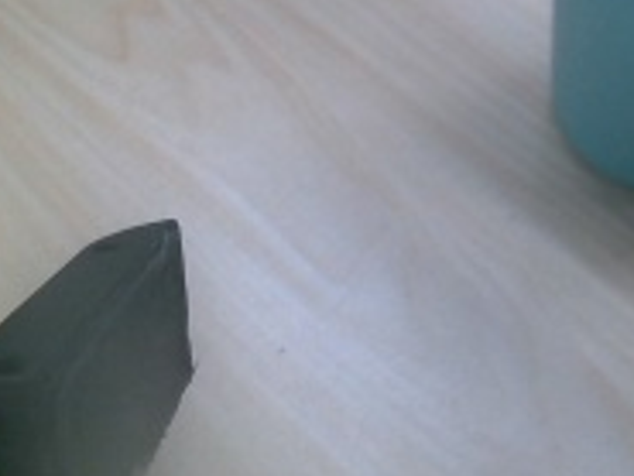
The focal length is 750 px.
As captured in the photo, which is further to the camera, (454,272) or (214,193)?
(214,193)

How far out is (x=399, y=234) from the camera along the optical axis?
20.4cm

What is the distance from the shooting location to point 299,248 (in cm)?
20.6

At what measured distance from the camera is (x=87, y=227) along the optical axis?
0.721 ft

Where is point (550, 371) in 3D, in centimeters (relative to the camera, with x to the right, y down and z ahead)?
(5.7, 3.3, 17.7)

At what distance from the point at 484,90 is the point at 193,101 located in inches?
3.62

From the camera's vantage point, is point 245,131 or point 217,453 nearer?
point 217,453

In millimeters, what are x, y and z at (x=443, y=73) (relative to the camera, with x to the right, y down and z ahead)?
(41, -53, 234)

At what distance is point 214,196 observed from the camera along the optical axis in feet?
0.72

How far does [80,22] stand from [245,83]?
70 mm

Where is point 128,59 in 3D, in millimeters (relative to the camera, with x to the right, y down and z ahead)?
(-62, -60, 255)

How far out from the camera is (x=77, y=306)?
0.259 feet

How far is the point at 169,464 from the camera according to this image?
0.590ft

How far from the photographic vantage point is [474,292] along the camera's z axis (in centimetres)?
19.2

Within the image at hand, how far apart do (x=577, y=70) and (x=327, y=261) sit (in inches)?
3.25

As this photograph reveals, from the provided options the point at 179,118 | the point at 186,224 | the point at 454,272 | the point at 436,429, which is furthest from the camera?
the point at 179,118

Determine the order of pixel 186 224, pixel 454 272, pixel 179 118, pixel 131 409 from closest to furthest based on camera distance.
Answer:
pixel 131 409 → pixel 454 272 → pixel 186 224 → pixel 179 118

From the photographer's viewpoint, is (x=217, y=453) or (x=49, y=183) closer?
(x=217, y=453)

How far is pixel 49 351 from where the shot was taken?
0.07 meters

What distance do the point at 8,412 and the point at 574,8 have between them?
151 millimetres

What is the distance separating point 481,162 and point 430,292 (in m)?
0.04

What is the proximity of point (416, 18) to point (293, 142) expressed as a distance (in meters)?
0.07

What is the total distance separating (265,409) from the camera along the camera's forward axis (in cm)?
18.4
